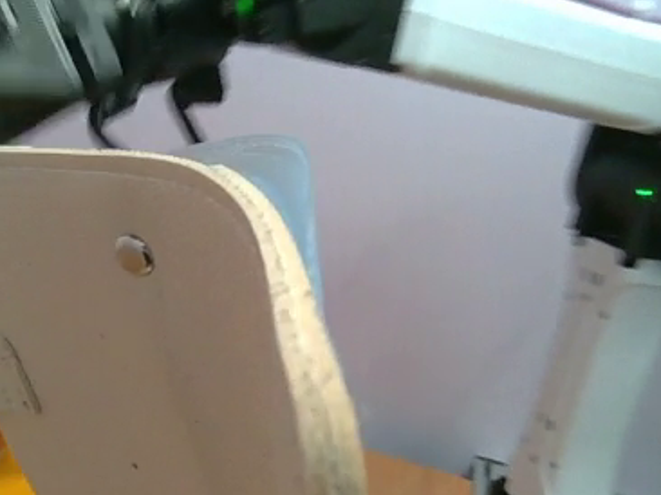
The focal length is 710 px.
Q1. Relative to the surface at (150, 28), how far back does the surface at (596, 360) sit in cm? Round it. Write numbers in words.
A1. seventeen centimetres

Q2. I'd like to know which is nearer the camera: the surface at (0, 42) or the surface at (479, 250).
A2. the surface at (0, 42)

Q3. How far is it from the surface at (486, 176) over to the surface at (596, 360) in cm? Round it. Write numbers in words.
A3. thirty-six centimetres

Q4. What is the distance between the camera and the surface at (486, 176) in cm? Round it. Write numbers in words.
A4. seventy-eight centimetres

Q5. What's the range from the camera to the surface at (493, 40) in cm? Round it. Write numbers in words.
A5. thirty-four centimetres

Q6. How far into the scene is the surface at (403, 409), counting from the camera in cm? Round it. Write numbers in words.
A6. eighty-four centimetres

